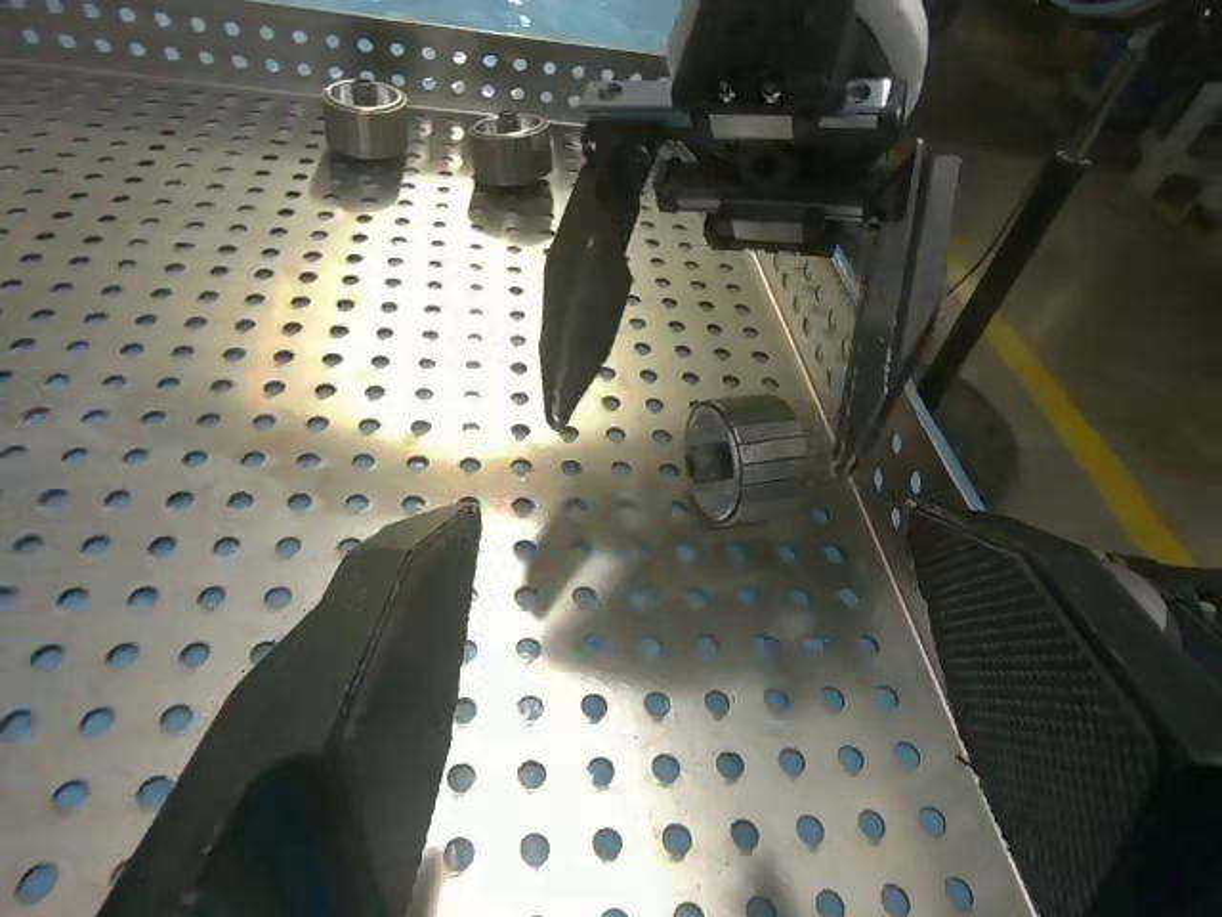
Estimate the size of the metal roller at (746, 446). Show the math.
Physical span ≈ 3.6 cm
Edges: (740, 398), (757, 521)
Span in pixels = √((757 − 740)² + (521 − 398)²) = 124 px
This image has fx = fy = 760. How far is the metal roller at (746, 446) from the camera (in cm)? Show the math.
Depth = focal length × physical span / span in pixels = 760 × 3.6 / 124 = 22.1 cm
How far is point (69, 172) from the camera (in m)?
0.30
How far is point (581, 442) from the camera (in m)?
0.23
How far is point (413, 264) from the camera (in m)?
0.29
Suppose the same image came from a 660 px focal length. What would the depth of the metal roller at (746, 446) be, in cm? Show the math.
Depth = focal length × physical span / span in pixels = 660 × 3.6 / 124 = 19.2 cm
